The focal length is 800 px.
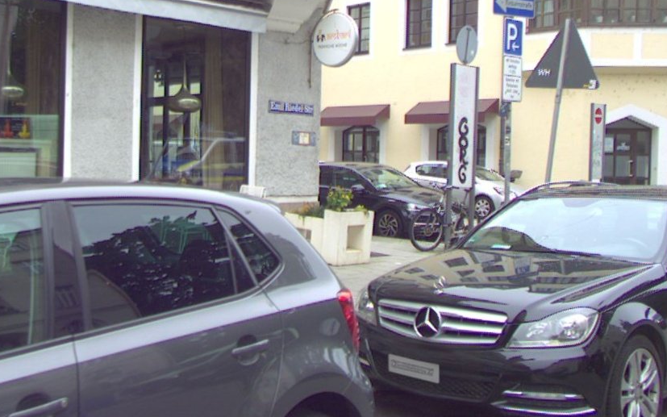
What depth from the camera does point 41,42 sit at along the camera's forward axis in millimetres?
9721

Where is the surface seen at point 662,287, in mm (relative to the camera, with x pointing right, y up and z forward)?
(1781, -412, 4943)

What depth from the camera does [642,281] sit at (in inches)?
201

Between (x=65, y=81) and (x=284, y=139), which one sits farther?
(x=284, y=139)

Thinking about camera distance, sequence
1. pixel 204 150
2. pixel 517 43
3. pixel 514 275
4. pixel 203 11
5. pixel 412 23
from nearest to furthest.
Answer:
pixel 514 275 → pixel 203 11 → pixel 204 150 → pixel 517 43 → pixel 412 23

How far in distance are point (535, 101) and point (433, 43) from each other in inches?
164

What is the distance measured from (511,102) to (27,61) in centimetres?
1927

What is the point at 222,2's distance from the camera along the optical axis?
10708mm

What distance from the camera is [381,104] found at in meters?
29.6

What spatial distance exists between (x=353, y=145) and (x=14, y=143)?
2261 cm

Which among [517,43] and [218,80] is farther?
[517,43]

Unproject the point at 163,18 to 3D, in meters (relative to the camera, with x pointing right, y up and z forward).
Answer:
(-2.36, 2.54, 10.81)

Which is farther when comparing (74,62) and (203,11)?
(203,11)

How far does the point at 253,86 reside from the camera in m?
11.8

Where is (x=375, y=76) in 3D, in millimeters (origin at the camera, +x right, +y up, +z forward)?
(1399, 4646, 29875)

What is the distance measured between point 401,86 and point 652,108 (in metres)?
7.93

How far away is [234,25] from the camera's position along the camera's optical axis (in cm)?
1110

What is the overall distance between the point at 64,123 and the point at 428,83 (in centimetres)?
2038

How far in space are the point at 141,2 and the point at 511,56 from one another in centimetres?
1850

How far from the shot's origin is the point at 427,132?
28.5 m

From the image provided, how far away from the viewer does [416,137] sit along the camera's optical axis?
28.8 m

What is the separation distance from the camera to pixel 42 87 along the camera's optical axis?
968 centimetres

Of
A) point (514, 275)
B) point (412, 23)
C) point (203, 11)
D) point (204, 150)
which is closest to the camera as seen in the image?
point (514, 275)
